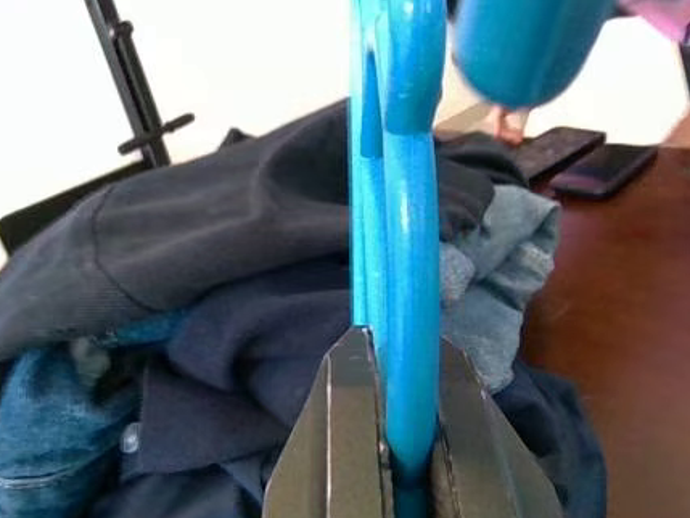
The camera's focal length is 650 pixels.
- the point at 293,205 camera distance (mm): 217
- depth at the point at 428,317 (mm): 71
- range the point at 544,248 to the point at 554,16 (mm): 310
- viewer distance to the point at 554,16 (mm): 59
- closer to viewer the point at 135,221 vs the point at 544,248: point at 135,221
